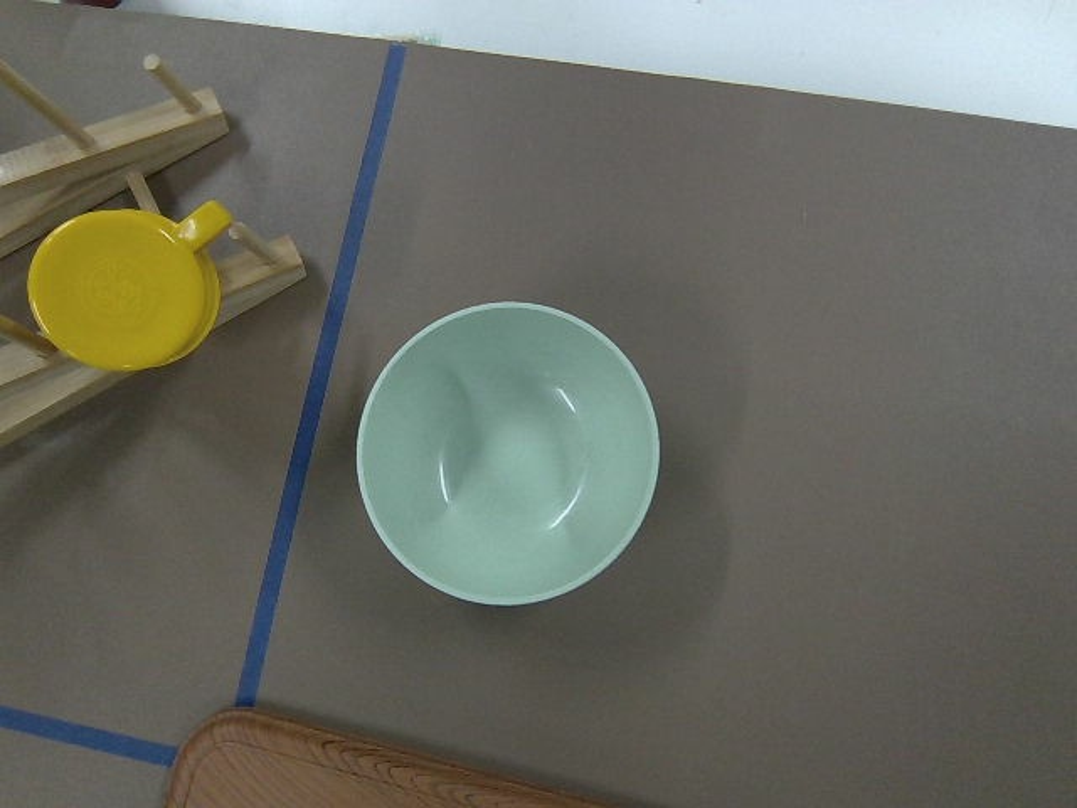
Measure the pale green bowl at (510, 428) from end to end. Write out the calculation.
True span ≈ 13.3 cm
Opposite edges: (357, 453), (658, 453)
Apparent span = 658 - 357 = 301 px
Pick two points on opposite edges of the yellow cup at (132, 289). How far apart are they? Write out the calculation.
True span ≈ 6.5 cm
Opposite edges: (125, 210), (139, 368)
Apparent span = sqrt((139 - 125)^2 + (368 - 210)^2) = 159 px
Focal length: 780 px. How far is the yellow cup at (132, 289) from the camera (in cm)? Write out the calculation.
Distance = focal length * true span / apparent span = 780 * 6.5 / 159 = 31.9 cm
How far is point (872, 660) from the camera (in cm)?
37.1
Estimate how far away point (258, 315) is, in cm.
42.3
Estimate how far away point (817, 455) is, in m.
0.39
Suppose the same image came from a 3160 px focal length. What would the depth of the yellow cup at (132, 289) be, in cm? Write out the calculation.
Distance = focal length * true span / apparent span = 3160 * 6.5 / 159 = 129.2 cm
